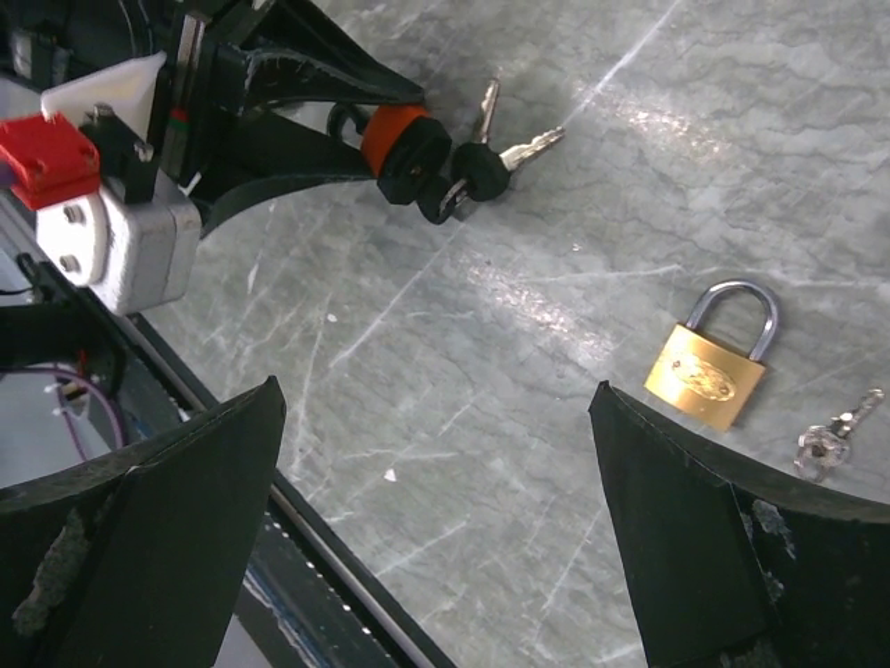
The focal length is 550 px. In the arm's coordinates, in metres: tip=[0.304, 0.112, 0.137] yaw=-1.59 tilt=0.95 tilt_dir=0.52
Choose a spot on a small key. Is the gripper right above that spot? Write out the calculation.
Small key: pixel (823, 446)
Spot straight below the gripper: (606, 348)
Gap right in the picture: about 0.086 m
Gap up in the picture: about -0.030 m
Picture right, in the arm's axes = (cos(yaw), sin(yaw)) = (cos(-1.59), sin(-1.59)) = (-0.019, -1.000)
Picture up, in the arm's axes = (-sin(yaw), cos(yaw)) = (1.000, -0.019)
Move = gap right * picture right + gap up * picture up = 0.086 * (-0.019, -1.000) + (-0.030) * (1.000, -0.019) = (-0.032, -0.085) m
New position = tip + move = (0.304, 0.112) + (-0.032, -0.085) = (0.272, 0.027) m
Distance to move = sqrt((-0.032)^2 + (-0.085)^2) = 0.091 m
Lined up (within 0.02 m)? 0.091 >= 0.02, so no
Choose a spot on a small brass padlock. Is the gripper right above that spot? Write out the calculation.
Small brass padlock: pixel (700, 376)
Spot straight below the gripper: (606, 348)
Gap right in the picture: about 0.043 m
Gap up in the picture: about -0.007 m
Picture right, in the arm's axes = (cos(yaw), sin(yaw)) = (cos(-1.59), sin(-1.59)) = (-0.019, -1.000)
Picture up, in the arm's axes = (-sin(yaw), cos(yaw)) = (1.000, -0.019)
Move = gap right * picture right + gap up * picture up = 0.043 * (-0.019, -1.000) + (-0.007) * (1.000, -0.019) = (-0.008, -0.043) m
New position = tip + move = (0.304, 0.112) + (-0.008, -0.043) = (0.296, 0.069) m
Distance to move = sqrt((-0.008)^2 + (-0.043)^2) = 0.044 m
Lined up (within 0.02 m)? 0.044 >= 0.02, so no
